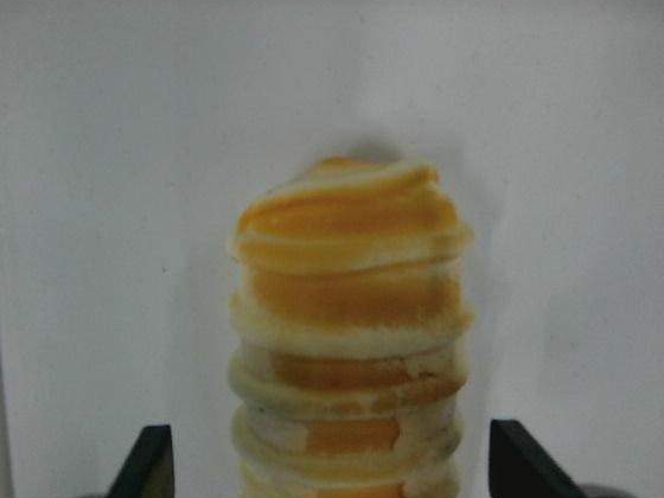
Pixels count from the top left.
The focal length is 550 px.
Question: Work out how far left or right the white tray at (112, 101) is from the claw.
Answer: 6.3 cm to the left

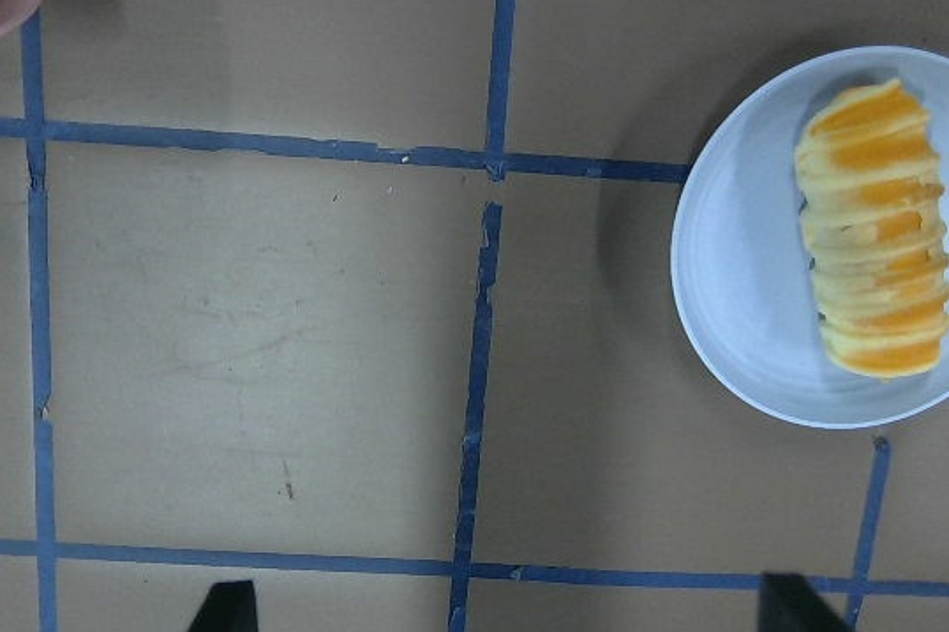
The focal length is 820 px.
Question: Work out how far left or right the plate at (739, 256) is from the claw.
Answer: 15.0 cm to the right

